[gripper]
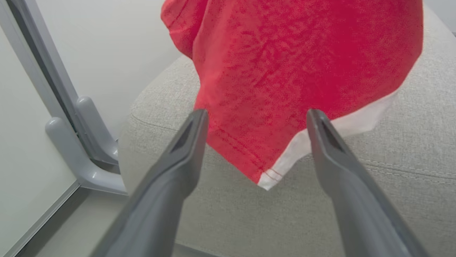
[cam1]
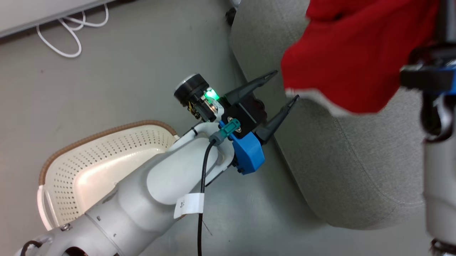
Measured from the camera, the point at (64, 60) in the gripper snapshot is fifty-seven centimetres away.
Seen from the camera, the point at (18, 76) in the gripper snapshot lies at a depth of fifty centimetres.
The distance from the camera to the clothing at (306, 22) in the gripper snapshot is fourteen centimetres.
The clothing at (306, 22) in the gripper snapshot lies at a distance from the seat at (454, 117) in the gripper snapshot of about twenty-four centimetres.
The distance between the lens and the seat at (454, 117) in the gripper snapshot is twenty-five centimetres.
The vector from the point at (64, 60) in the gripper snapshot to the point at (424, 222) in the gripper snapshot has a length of sixty-eight centimetres.
